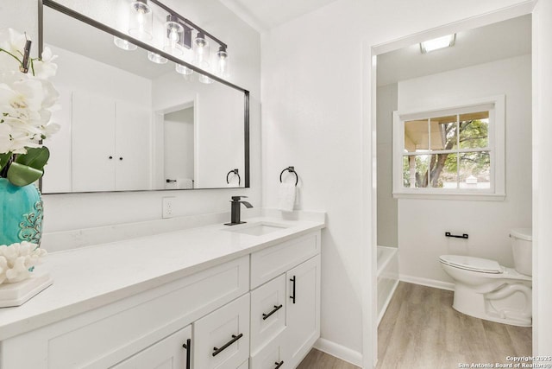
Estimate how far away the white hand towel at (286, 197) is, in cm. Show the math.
Edge pixels: (288, 182), (284, 211)
Physical span: about 21.1 cm
Span in pixels = sqrt((288 - 284)^2 + (211 - 182)^2) = 29 px
Focal length: about 260 px
Depth = focal length * physical span / span in pixels = 260 * 21.1 / 29 = 189.2 cm
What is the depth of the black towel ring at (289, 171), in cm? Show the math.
Edge pixels: (283, 169), (296, 186)
Physical span: about 16.1 cm
Span in pixels = sqrt((296 - 283)^2 + (186 - 169)^2) = 21 px
Depth = focal length * physical span / span in pixels = 260 * 16.1 / 21 = 199.3 cm
